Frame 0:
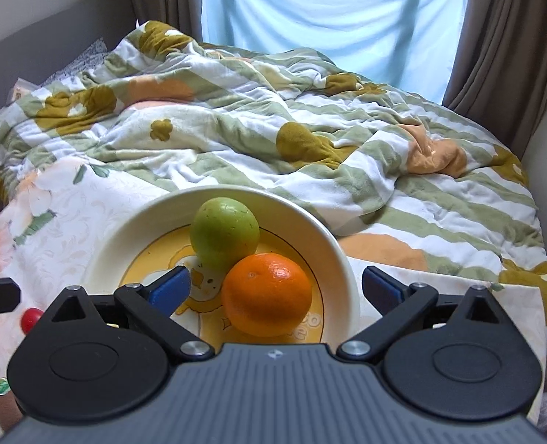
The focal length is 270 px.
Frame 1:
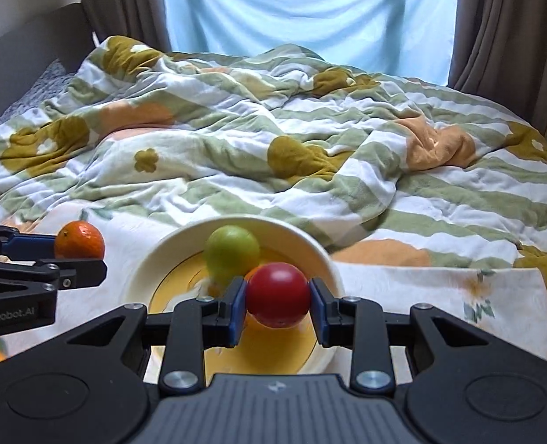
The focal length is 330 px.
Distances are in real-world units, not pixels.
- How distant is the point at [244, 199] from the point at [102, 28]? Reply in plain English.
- The vector from the point at [102, 28] to the point at [244, 199] has a length of 1322 mm.
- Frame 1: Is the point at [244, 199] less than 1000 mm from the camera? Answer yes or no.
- Yes.
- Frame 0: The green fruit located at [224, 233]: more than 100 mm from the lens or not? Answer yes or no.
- Yes.
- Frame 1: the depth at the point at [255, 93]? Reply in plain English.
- Along the camera's viewing axis, the point at [255, 93] is 909 mm out.
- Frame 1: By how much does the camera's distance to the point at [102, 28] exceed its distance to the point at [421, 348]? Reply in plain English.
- Behind the point at [421, 348], at a greater camera distance, sits the point at [102, 28], by 1157 mm.
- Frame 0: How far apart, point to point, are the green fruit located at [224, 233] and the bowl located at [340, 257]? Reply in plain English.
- As the crow flies, the green fruit located at [224, 233] to the bowl located at [340, 257] is 81 mm.
